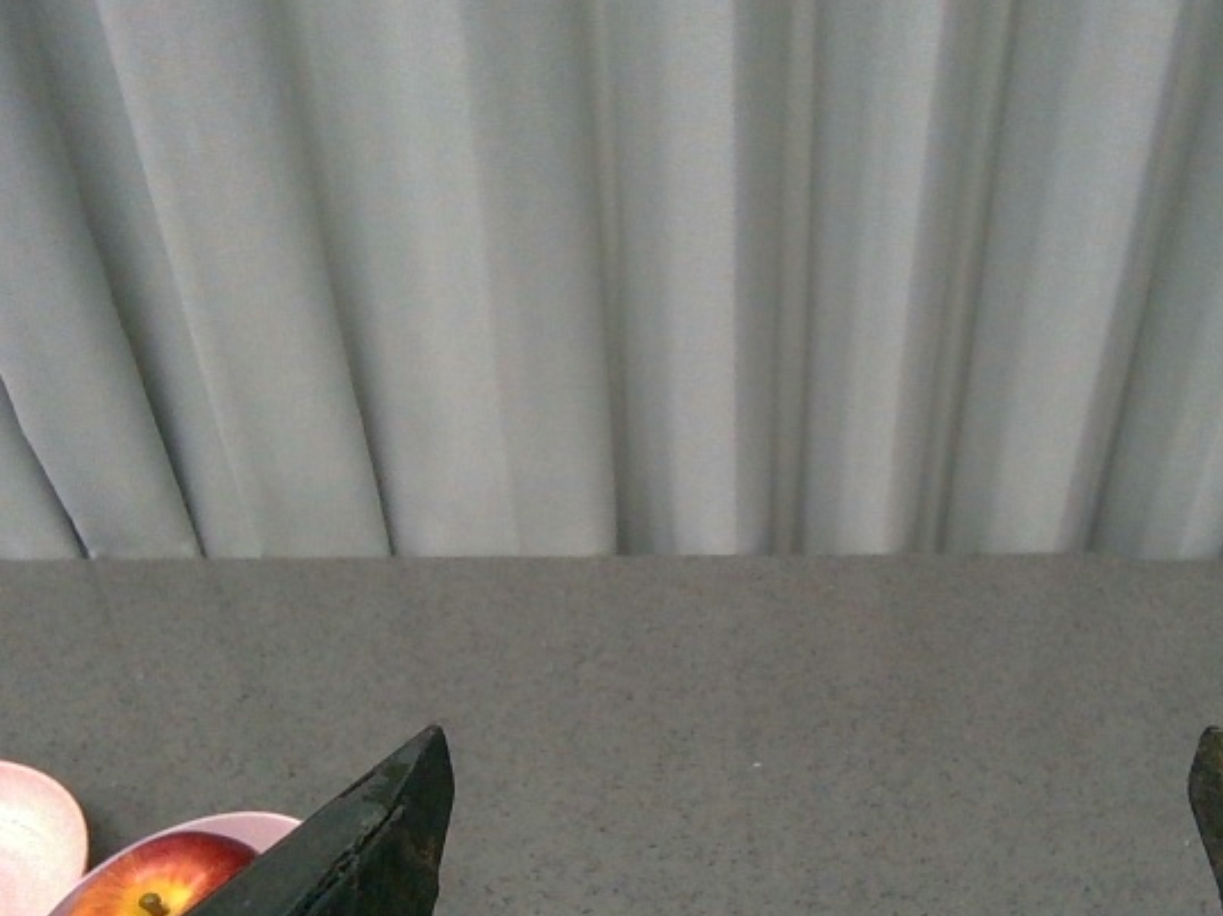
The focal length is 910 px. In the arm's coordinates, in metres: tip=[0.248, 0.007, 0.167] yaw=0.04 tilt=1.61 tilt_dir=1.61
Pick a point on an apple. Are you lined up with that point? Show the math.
Apple: at (132, 898)
Where the gripper would land if lowered vertically: below the picture
Gap right in the picture ~ -0.243 m
Gap up in the picture ~ 0.164 m
Picture right, in the arm's axes = (cos(yaw), sin(yaw)) = (cos(0.04), sin(0.04)) = (0.999, 0.040)
Picture up, in the arm's axes = (-sin(yaw), cos(yaw)) = (-0.040, 0.999)
Move = gap right * picture right + gap up * picture up = -0.243 * (0.999, 0.040) + 0.164 * (-0.040, 0.999) = (-0.249, 0.154) m
Target = tip + move = (0.248, 0.007) + (-0.249, 0.154) = (-0.001, 0.161) m
Length of the move = sqrt((-0.249)**2 + 0.154**2) = 0.293 m
Lined up (within 0.02 m)? 0.293 >= 0.02, so no
